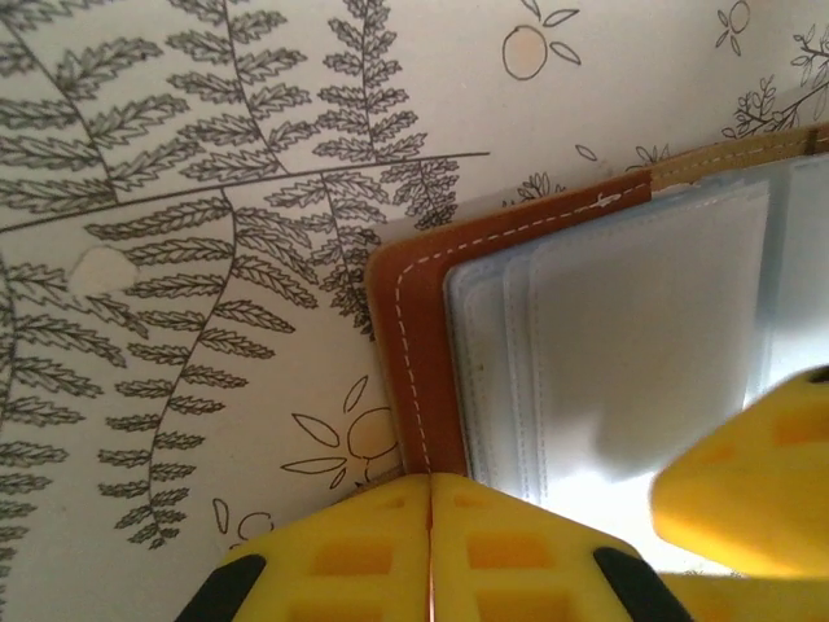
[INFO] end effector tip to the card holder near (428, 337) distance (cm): 3.3
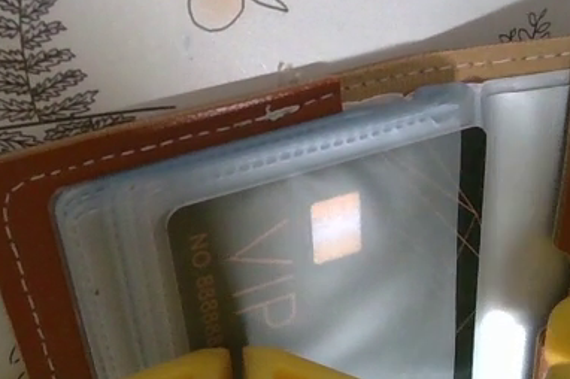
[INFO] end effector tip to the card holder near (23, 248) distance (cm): 3.9
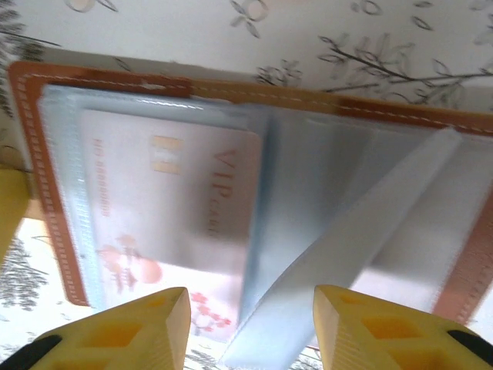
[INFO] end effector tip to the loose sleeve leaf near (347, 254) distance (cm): 3.5
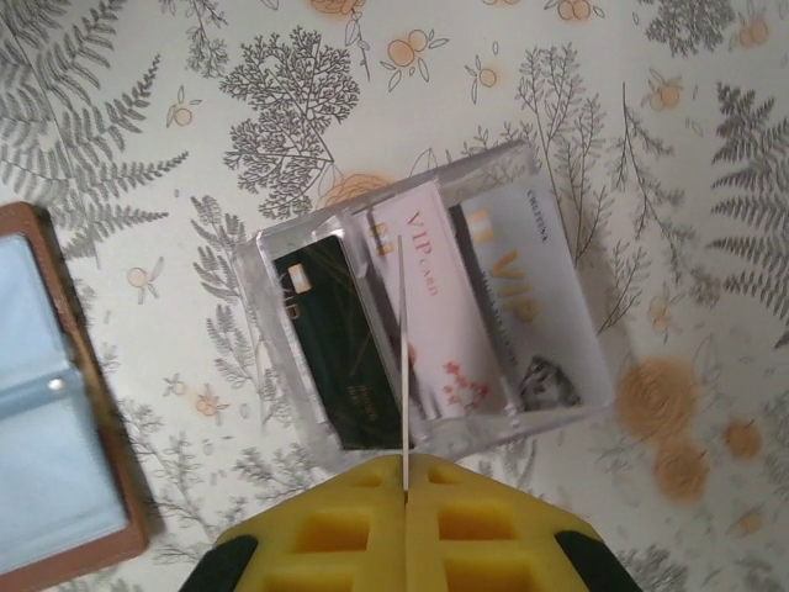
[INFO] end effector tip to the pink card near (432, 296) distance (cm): 9.4
